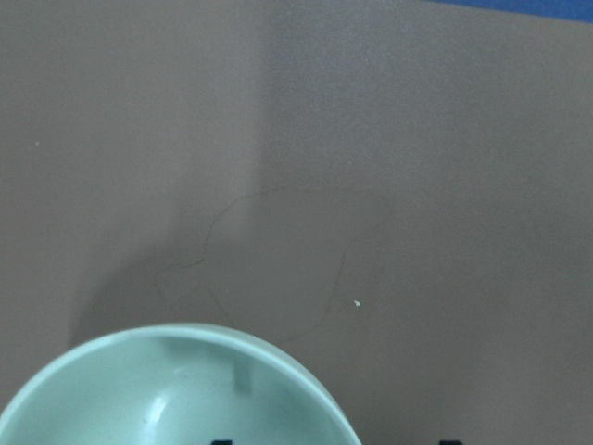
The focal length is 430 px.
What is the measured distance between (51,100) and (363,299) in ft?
0.551

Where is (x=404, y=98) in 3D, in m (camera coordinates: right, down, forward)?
(0.047, -0.053, 0.186)

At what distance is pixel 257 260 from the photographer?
0.191 metres

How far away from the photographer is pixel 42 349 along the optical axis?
0.197 metres

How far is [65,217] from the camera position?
195 millimetres

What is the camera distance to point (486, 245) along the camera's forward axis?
0.604 ft

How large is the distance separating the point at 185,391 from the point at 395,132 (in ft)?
0.472

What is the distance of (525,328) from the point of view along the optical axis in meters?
0.184

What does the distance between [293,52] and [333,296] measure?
109 millimetres

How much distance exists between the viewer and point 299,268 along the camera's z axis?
18.9 cm

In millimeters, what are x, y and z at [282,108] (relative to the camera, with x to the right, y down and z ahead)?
(-6, -50, 189)

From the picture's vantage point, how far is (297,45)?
0.188 m

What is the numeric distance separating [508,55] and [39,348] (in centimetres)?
24.7

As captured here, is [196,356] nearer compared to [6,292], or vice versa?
[196,356]

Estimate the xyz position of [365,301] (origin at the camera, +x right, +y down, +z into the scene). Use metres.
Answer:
(0.030, 0.035, 0.188)

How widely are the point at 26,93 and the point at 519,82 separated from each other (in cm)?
22.0

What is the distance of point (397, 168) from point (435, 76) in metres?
0.043

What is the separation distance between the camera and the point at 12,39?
0.196 m

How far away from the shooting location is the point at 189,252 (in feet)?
0.631
